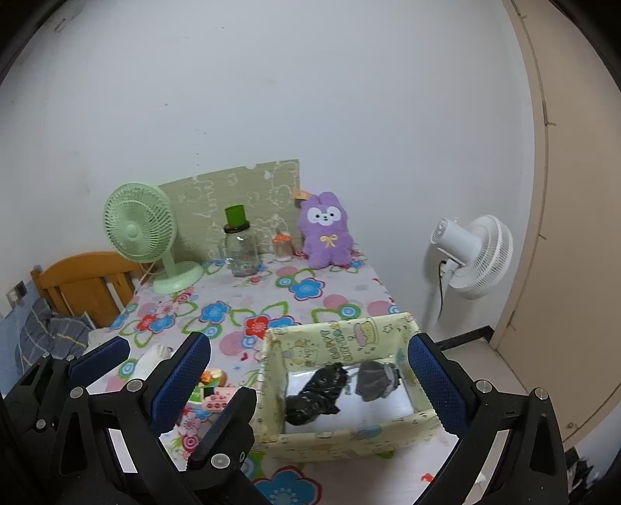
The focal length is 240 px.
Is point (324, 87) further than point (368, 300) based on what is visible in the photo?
Yes

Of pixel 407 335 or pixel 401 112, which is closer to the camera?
pixel 407 335

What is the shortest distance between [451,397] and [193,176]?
2.492 feet

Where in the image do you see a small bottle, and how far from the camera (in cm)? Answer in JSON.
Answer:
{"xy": [282, 245], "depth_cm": 66.6}

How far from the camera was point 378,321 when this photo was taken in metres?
0.297

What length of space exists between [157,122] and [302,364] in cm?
76.6

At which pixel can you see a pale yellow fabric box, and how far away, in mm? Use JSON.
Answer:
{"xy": [342, 346], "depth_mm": 309}

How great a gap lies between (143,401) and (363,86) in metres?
0.787

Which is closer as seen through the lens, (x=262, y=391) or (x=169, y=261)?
(x=262, y=391)

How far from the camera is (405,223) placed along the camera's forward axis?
76.1 centimetres

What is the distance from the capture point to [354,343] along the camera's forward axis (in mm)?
308

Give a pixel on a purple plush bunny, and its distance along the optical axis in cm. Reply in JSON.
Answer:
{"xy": [326, 237], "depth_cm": 61.6}

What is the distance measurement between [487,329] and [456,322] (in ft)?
1.099

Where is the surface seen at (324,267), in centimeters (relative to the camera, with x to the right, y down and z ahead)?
(4.2, 0.4, 63.5)

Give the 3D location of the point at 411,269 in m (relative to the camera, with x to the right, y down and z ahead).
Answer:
(0.385, 0.010, 0.843)

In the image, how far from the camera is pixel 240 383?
0.329 meters

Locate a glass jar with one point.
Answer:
(241,249)

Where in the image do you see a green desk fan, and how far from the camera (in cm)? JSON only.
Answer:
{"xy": [144, 233], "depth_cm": 46.4}

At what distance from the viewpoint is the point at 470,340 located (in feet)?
3.776

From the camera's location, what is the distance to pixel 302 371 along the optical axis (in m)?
0.326

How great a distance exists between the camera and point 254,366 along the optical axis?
1.187ft

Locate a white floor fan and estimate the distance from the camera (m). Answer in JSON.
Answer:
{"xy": [474, 256], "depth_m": 0.609}

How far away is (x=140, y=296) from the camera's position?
22.89 inches
